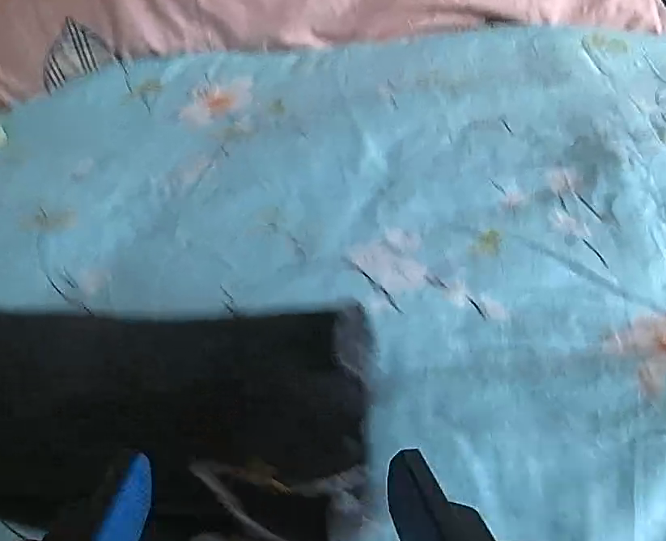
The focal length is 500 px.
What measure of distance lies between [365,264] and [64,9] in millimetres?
677

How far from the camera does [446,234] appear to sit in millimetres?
280

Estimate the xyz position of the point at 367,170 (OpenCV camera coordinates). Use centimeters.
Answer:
(2.6, -7.3, 35.7)

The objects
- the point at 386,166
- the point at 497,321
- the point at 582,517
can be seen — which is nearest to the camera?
the point at 582,517

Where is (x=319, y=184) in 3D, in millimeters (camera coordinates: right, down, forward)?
(-9, -62, 357)

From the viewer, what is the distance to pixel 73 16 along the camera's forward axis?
622 mm

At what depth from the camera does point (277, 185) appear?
1.222 feet

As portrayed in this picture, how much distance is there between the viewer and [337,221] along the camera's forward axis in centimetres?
31.5

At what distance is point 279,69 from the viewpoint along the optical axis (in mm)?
581

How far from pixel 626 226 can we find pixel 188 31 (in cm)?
61.1

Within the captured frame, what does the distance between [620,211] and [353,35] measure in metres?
0.460

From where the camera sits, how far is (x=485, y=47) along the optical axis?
513 millimetres

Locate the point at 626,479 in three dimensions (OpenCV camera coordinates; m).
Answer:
(0.105, 0.067, 0.140)

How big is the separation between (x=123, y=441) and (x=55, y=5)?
2.380 ft

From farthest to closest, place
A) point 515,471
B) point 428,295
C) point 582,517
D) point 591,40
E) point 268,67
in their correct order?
point 268,67 > point 591,40 > point 428,295 > point 515,471 > point 582,517

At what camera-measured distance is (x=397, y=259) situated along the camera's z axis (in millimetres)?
271

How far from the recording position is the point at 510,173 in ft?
1.037

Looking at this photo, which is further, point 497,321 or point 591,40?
point 591,40

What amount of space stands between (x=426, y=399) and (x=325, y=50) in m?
0.525

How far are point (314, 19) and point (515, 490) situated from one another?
24.22 inches

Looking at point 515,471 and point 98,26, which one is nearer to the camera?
point 515,471

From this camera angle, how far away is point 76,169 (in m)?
0.527
